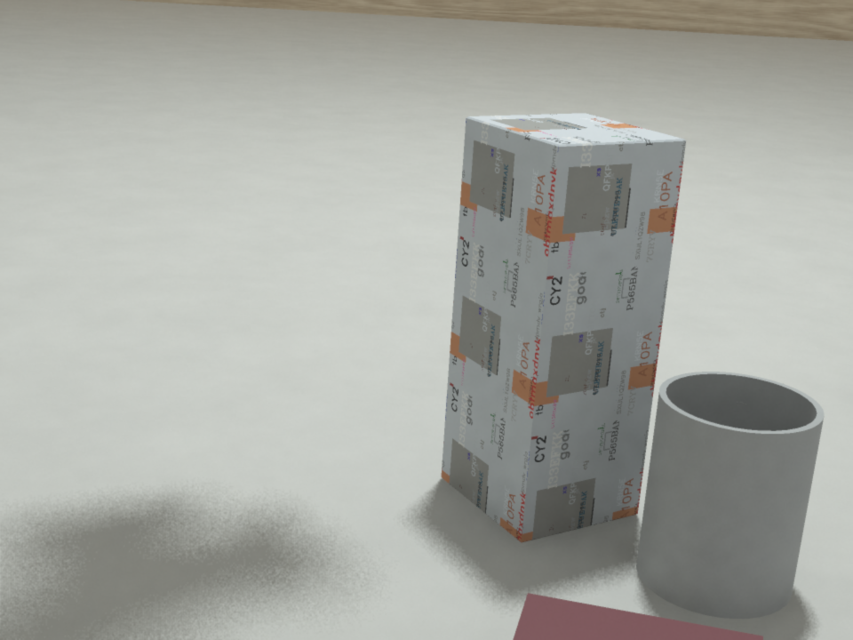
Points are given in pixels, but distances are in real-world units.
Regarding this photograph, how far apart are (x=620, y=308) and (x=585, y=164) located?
74 mm

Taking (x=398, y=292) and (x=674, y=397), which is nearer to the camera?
(x=674, y=397)

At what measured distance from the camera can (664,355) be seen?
82.1 centimetres

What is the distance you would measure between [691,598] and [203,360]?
0.374 meters

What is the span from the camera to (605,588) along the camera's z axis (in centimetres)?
52.0

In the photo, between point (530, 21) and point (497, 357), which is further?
point (530, 21)

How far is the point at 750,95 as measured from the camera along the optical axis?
2.304m

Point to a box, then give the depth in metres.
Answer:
(557,316), 0.523 metres

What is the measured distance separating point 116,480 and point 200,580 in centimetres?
10.7

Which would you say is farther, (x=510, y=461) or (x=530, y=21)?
(x=530, y=21)

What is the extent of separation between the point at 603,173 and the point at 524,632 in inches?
8.38

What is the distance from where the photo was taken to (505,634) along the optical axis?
0.482 metres

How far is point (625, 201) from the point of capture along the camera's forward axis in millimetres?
522

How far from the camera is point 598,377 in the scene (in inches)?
21.51

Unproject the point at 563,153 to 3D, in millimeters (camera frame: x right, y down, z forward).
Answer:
(58, -71, 496)

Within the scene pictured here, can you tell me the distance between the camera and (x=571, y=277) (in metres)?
0.520

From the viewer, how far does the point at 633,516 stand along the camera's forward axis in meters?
0.588

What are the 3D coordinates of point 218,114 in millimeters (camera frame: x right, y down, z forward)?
(-304, -300, 1703)
